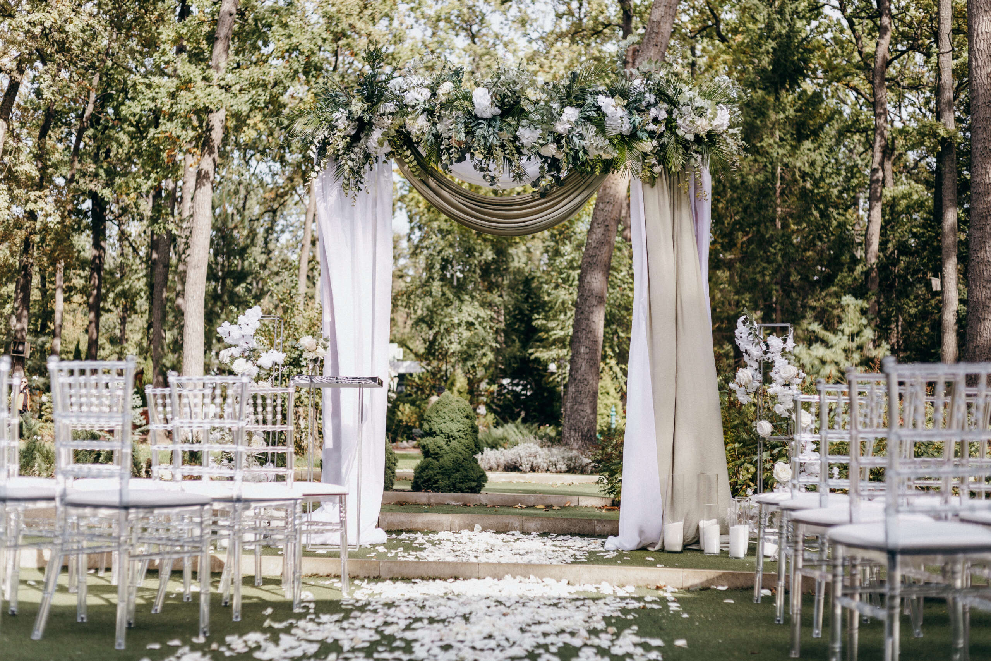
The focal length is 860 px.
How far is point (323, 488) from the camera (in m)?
5.129
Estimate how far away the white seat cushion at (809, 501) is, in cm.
460.2
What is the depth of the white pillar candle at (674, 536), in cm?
678.9
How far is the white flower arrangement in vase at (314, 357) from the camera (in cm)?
706.1
